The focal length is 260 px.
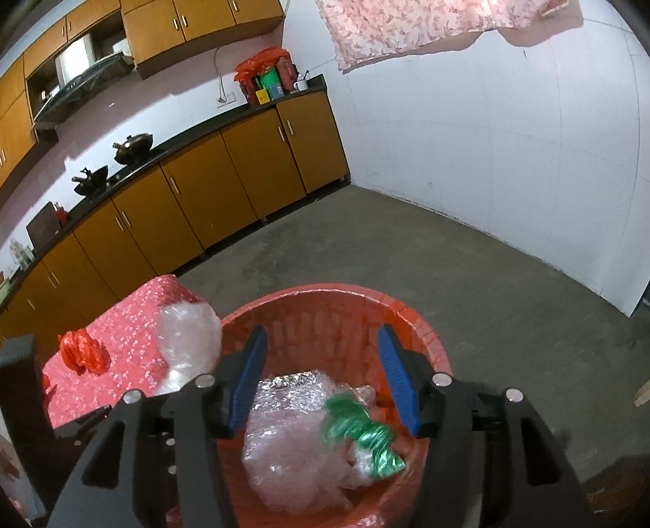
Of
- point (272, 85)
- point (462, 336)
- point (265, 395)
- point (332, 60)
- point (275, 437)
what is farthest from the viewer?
point (272, 85)

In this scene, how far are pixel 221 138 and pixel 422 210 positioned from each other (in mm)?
1242

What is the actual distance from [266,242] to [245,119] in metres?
0.789

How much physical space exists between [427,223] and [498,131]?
24.15 inches

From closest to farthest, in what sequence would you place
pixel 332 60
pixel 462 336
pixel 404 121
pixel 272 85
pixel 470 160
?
pixel 462 336 < pixel 470 160 < pixel 404 121 < pixel 332 60 < pixel 272 85

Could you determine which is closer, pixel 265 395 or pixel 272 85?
pixel 265 395

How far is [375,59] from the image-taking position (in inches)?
37.48

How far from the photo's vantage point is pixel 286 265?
1302 mm

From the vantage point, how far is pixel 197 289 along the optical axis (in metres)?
1.393

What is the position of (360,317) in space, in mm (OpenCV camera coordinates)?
(39, 60, 285)

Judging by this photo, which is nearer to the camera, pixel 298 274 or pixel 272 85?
pixel 298 274

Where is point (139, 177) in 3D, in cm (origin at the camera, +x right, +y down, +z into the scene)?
(-109.5, -51.6, 118.1)

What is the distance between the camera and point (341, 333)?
0.316 metres

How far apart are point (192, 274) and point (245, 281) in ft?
1.722

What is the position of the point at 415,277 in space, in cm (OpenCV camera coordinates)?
(35.2, 5.4, 96.7)

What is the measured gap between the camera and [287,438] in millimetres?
240

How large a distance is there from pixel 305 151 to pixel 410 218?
83.6 cm

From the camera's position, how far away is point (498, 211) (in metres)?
0.892

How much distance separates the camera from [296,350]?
33.7 cm

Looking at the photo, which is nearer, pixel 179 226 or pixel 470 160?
pixel 470 160

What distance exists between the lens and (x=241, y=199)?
1566 millimetres

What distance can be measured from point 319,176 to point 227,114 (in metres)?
0.939

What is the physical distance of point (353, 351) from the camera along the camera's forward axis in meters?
0.323
